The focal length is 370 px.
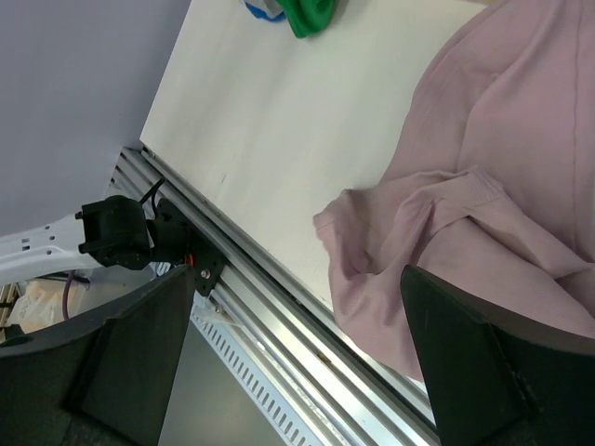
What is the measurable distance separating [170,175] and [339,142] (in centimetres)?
36.5

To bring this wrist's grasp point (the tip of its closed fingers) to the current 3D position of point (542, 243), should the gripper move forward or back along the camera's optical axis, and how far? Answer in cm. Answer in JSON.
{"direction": "forward", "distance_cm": 10.4}

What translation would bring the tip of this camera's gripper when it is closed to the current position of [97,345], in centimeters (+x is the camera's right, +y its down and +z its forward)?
(-4.3, 0.7, -7.0)

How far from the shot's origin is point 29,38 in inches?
22.08

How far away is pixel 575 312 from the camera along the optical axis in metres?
0.236

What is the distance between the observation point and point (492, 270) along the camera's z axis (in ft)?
0.901

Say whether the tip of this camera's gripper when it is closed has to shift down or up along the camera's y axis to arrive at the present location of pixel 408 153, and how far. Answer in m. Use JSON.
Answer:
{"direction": "up", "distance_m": 0.092}

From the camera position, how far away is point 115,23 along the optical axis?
24.66 inches

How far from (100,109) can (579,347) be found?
2.592 ft

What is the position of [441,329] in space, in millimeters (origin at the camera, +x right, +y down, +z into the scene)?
(42, 31, 110)

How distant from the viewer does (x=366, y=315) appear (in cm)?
32.7

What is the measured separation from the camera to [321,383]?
399 mm

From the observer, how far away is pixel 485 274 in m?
0.278

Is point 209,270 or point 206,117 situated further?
point 206,117

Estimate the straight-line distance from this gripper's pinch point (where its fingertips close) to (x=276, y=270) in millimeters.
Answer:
324

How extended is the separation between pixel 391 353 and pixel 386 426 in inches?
3.52

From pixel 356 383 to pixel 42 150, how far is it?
26.28 inches

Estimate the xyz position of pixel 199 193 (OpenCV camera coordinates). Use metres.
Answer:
(-0.163, -0.054, 0.584)

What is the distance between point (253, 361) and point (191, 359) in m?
0.128

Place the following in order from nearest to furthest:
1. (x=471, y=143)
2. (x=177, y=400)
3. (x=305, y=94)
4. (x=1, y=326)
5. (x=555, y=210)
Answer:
1. (x=555, y=210)
2. (x=471, y=143)
3. (x=305, y=94)
4. (x=177, y=400)
5. (x=1, y=326)

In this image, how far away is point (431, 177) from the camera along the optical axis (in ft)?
1.078

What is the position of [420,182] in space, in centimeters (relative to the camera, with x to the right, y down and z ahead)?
(11.0, -4.1, 33.6)

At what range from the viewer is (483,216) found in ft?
0.927

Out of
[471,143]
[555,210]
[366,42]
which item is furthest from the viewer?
[366,42]

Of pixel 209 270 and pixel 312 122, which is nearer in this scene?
pixel 312 122

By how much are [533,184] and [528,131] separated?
46 mm

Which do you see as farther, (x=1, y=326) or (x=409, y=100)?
(x=1, y=326)
